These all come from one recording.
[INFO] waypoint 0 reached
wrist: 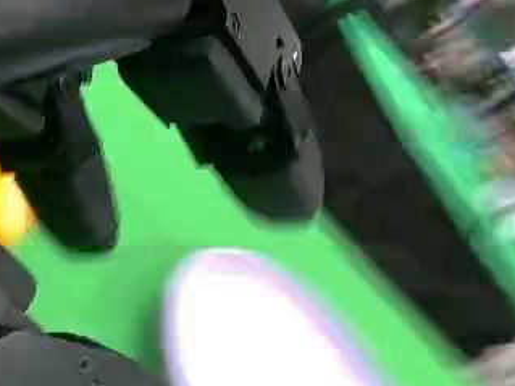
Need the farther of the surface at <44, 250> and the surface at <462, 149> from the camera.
surface at <462, 149>
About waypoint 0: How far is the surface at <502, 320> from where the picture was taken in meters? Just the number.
1.066
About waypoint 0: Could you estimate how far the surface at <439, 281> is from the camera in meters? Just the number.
1.069
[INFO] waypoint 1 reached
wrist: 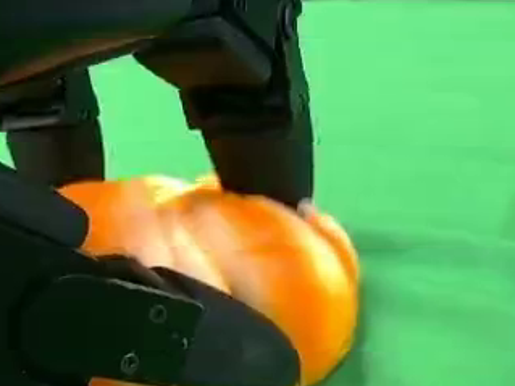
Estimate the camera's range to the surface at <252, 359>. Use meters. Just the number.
0.110
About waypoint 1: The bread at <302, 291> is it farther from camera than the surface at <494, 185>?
No
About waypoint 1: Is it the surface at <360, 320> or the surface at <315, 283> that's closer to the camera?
surface at <315, 283>
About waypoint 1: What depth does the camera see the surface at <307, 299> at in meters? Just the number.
0.136
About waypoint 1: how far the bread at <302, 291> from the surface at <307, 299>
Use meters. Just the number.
0.002
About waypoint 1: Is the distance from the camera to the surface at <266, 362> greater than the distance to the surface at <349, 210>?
No
